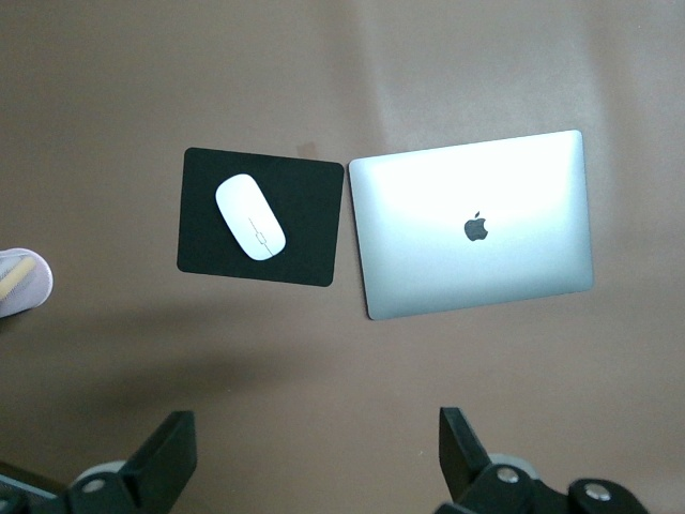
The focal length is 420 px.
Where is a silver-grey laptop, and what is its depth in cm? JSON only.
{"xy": [478, 224], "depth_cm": 53.7}
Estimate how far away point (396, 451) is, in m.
0.573
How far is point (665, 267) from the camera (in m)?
0.553
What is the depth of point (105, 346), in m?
0.552
